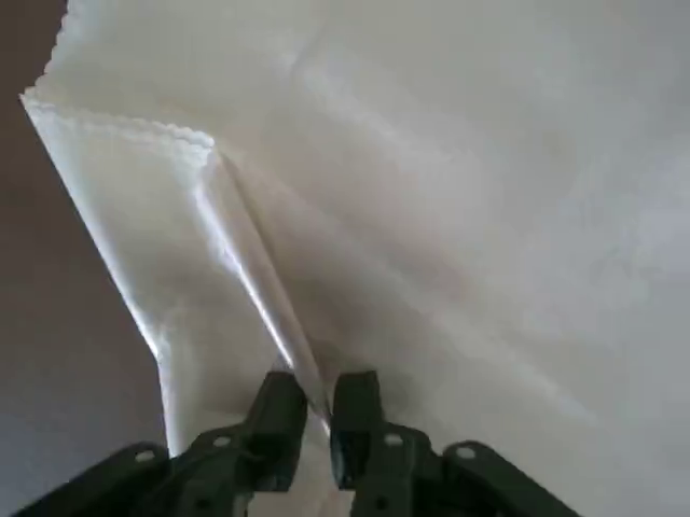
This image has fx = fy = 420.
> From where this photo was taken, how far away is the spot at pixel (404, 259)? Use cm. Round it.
17 cm
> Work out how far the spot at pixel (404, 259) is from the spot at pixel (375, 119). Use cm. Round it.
6 cm
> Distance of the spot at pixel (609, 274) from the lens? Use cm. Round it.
17 cm
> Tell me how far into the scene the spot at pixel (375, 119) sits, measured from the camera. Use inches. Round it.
6 in
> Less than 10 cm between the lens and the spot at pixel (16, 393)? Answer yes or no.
no
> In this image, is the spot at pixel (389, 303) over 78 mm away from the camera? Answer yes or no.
yes
